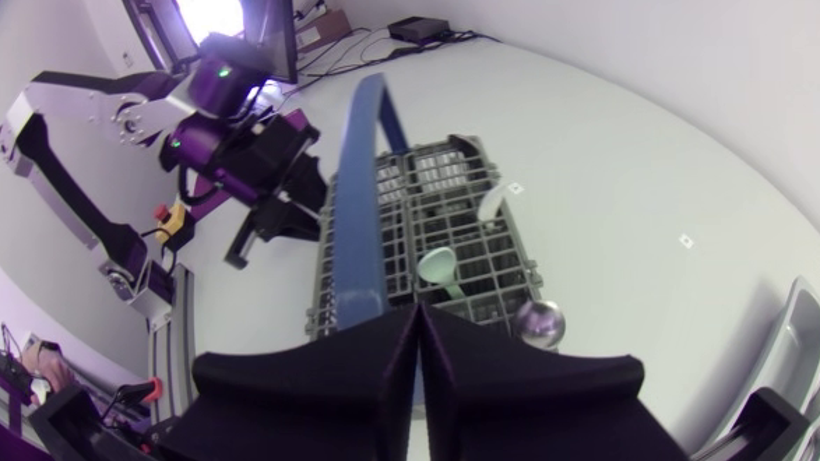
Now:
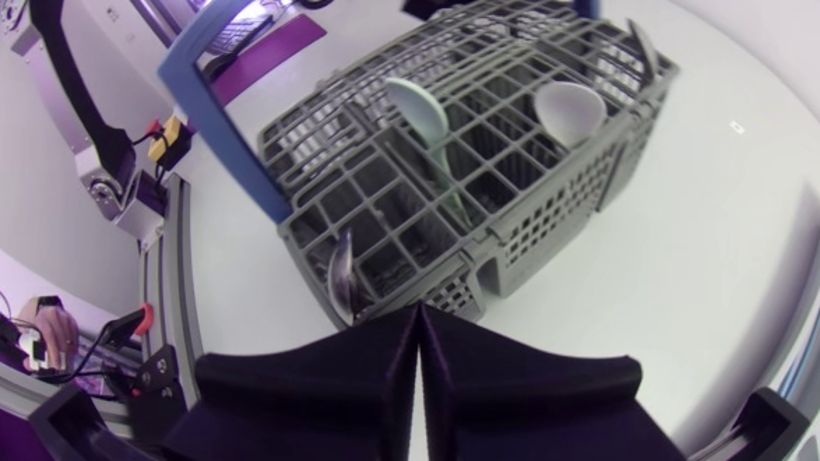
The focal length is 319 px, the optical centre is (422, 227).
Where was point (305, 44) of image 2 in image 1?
hidden
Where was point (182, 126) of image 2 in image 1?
[187, 213]
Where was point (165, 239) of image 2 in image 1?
[173, 325]
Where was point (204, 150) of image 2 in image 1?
[207, 238]
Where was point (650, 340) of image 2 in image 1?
hidden
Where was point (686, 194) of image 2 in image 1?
[614, 324]
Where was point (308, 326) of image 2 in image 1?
hidden
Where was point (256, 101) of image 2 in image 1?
hidden
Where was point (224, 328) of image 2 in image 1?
hidden
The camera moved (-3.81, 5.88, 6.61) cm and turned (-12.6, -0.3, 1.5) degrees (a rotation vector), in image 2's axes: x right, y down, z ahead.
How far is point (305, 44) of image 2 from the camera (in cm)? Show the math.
In image 1: hidden, so can't triangulate
Depth by eye ≈ 50.0 cm
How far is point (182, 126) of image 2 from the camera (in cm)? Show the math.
In image 1: (187, 213)
Lens distortion: too large to triangulate
Depth by eye ≈ 45.7 cm
